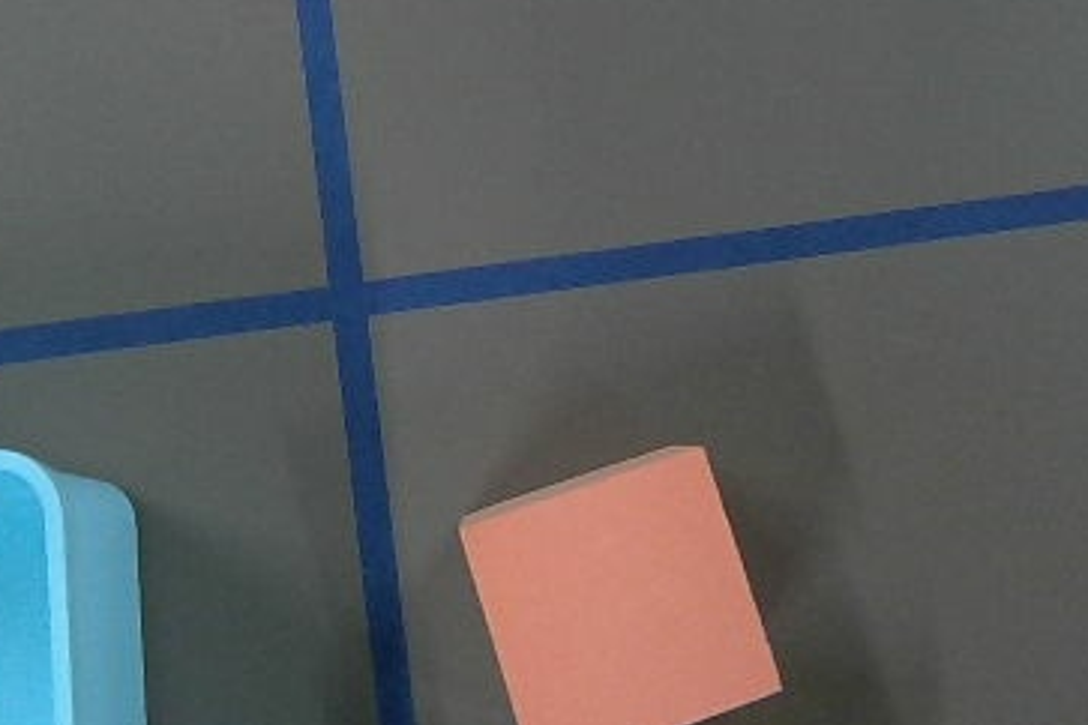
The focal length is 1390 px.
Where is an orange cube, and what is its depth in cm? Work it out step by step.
Location: (624, 624)
Edge pixels: (495, 647), (743, 565)
Size in pixels = sqrt((743 - 495)^2 + (647 - 565)^2) = 261 px
Real size ≈ 6.3 cm
Depth = focal length * real size / size in pixels = 1390 * 6.3 / 261 = 33.6 cm
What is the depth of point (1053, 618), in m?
0.394
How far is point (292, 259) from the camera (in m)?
0.404
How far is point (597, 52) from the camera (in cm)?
41.0
